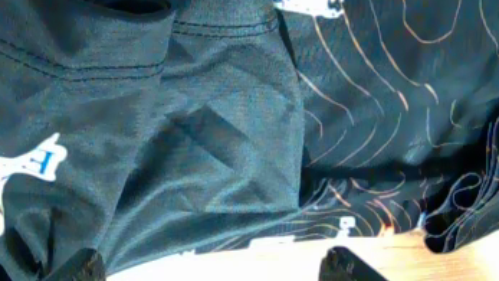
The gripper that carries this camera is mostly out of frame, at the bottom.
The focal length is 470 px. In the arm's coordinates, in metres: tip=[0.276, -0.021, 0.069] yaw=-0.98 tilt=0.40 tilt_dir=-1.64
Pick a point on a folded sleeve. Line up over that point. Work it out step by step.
Folded sleeve: at (140, 91)
Where the gripper would land: (148, 99)
Gap right in the image ~ -0.002 m
Gap up in the image ~ 0.004 m
Image right, in the arm's axes = (cos(yaw), sin(yaw)) = (cos(-0.98), sin(-0.98)) = (0.557, -0.830)
Image up, in the arm's axes = (-sin(yaw), cos(yaw)) = (0.830, 0.557)
Move = gap right * image right + gap up * image up = -0.002 * (0.557, -0.830) + 0.004 * (0.830, 0.557) = (0.002, 0.004) m
Target = tip + move = (0.276, -0.021) + (0.002, 0.004) = (0.278, -0.017) m
Distance to move = sqrt(0.002**2 + 0.004**2) = 0.004 m
Lined up already (within 0.02 m)? 0.004 < 0.02, so yes
